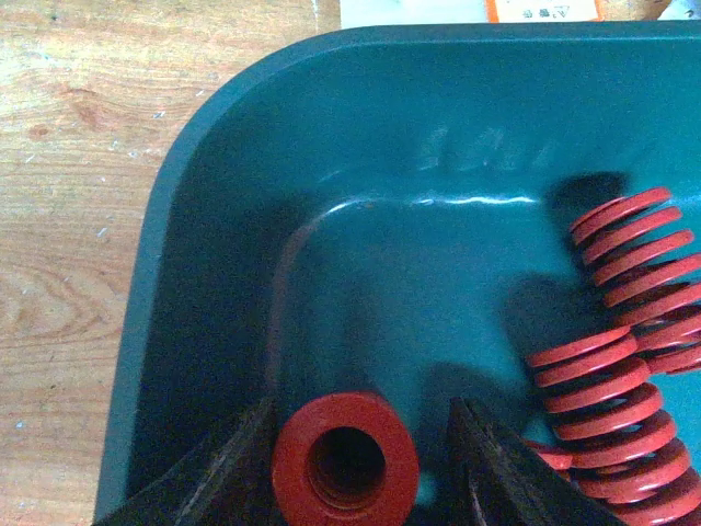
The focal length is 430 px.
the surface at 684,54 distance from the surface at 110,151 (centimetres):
18.5
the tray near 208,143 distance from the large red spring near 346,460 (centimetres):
8.5
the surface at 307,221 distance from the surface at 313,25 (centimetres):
9.1
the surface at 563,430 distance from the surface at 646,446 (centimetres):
1.9
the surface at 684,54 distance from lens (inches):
3.8
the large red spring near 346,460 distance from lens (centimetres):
11.1
